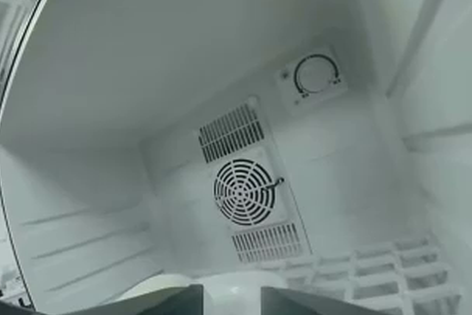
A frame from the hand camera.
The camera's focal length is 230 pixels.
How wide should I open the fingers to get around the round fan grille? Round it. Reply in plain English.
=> The physical width of the round fan grille comes out to 8 centimetres.
